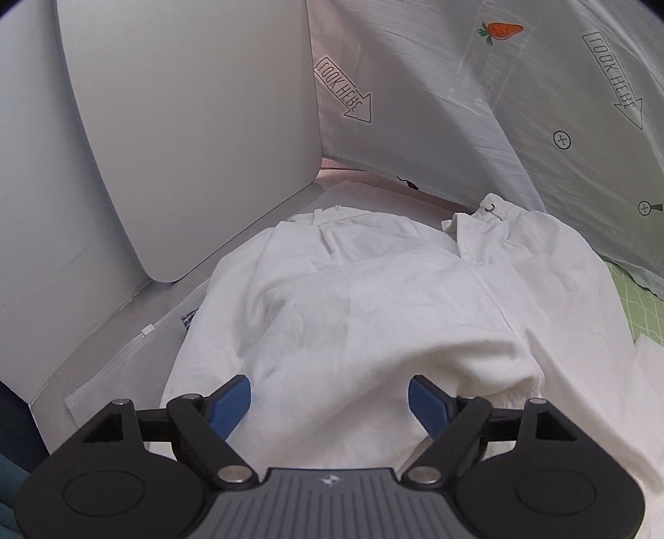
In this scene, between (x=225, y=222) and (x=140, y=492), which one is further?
(x=225, y=222)

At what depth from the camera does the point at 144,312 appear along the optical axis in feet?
1.046

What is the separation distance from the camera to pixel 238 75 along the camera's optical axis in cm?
35.1

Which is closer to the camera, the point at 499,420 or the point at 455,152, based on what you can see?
the point at 499,420

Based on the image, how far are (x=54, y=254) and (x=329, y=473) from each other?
354 millimetres

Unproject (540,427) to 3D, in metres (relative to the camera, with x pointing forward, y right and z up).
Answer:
(0.072, 0.062, -0.045)

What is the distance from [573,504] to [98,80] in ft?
1.284

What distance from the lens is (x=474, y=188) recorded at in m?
0.454

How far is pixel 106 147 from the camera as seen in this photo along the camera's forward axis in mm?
245

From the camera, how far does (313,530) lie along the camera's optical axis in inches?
1.56

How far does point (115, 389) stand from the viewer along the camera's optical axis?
0.787 ft

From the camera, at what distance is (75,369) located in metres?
0.257

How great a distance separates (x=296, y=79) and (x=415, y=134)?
0.677 ft

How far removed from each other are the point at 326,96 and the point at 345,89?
0.130ft

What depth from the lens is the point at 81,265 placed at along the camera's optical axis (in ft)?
0.922

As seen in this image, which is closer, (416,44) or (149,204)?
(149,204)

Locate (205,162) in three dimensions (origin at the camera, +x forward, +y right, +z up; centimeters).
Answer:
(36.3, -15.4, 13.5)

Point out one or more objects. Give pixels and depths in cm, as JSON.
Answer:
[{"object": "white curved board", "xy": [179, 120], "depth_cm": 30.8}]
